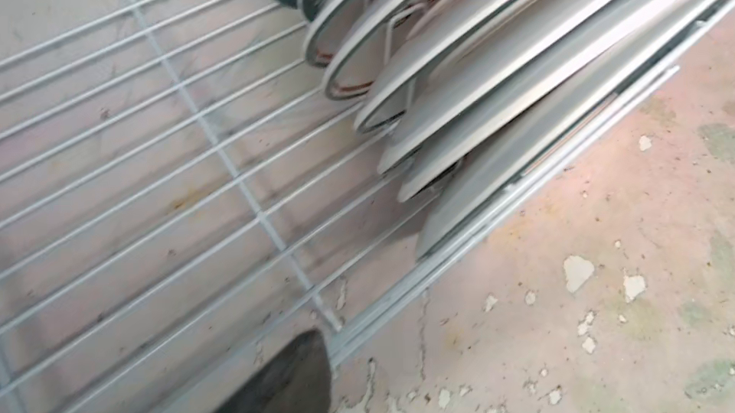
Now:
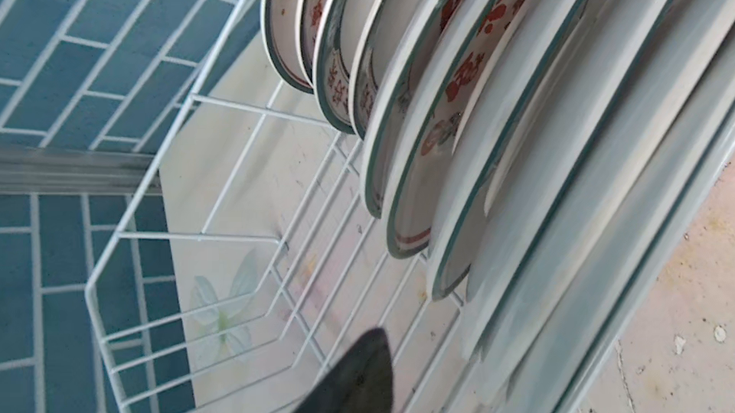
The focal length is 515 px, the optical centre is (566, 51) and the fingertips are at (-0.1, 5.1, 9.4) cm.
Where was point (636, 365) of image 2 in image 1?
[440, 316]
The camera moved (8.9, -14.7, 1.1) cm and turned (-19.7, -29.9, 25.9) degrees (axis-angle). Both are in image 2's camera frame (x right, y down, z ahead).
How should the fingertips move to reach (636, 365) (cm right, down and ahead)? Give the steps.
Same point in image 1: (440, 316)
Lens distortion: small
With the camera's turn undone = (440, 316) rotated by (19.7, 29.9, -25.9) degrees = (793, 96)
Disparity in y = 96 - 365 = -269 px
Pixels from centre = 96 - 51 = 45 px
Depth = (focal length * move down - pixels from centre * move ahead) / disparity = (515 * (-14.7) - 45 * 1.1) / (-269) = (-7570.5 - 49.5) / (-269) = -7620 / (-269) = 28.3 cm
Right of the camera ≈ 3.9 cm
Down from the camera ≈ 16.0 cm
Offset = (right, down, depth) - fingertips = (3.9, 16.0, 28.3) - (-0.1, 5.1, 9.4) = (4.0, 10.9, 18.9) cm
Would the fingertips close on that exact spot? no
